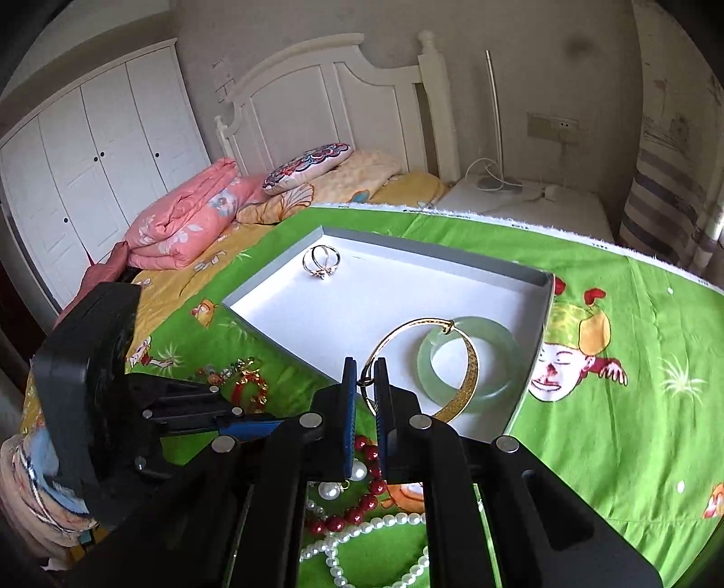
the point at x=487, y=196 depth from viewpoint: 734 millimeters
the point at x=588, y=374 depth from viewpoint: 159 millimeters
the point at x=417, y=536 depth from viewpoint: 116 millimeters
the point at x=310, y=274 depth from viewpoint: 334 millimeters
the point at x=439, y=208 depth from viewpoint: 732 millimeters
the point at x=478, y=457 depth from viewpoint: 69 millimeters
